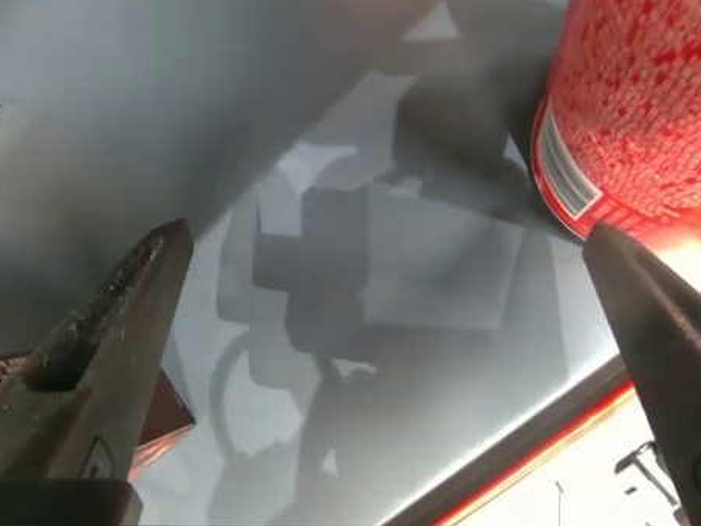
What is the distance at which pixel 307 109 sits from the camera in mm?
178

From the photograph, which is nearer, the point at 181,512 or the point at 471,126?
the point at 471,126

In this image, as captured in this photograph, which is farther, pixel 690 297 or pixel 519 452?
pixel 519 452

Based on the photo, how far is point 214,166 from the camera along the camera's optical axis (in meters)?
0.189

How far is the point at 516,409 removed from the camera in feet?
0.516

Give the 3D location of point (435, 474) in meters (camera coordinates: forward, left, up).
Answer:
(0.165, -0.028, -0.069)

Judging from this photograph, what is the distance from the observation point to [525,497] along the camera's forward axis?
163 millimetres

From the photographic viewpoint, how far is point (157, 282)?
10.4cm

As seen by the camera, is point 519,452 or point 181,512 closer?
point 519,452

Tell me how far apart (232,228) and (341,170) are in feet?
0.150

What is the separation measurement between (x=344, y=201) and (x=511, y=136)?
57 millimetres

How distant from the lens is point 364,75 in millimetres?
171

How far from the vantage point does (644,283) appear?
0.328ft

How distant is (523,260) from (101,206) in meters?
0.163

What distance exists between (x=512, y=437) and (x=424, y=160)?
92mm

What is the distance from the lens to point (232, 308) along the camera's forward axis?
0.186 meters

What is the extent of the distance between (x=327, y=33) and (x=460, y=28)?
4.5 cm

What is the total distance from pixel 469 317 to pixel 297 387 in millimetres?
65

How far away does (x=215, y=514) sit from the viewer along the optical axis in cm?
18.8

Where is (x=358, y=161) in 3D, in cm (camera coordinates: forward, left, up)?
(17.2, -0.3, 3.4)

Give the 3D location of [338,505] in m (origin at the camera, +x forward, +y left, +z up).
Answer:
(0.174, 0.004, -0.084)

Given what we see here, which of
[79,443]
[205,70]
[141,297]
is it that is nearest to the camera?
[79,443]

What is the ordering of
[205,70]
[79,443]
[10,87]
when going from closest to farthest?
[79,443], [205,70], [10,87]
